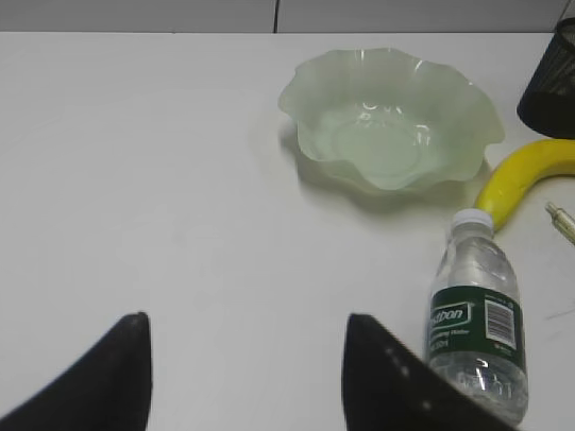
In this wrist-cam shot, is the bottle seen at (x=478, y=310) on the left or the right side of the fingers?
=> To line up with the bottle seen at (x=478, y=310), the gripper must shift right.
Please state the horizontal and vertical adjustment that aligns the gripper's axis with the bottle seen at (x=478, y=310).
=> Aligning the claw with the bottle seen at (x=478, y=310) in the gripper frame takes 15.7 centimetres right and 11.0 centimetres down.
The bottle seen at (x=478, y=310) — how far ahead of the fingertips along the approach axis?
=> Along where the gripper points, the separation between its tips and the bottle seen at (x=478, y=310) is 20.3 centimetres.
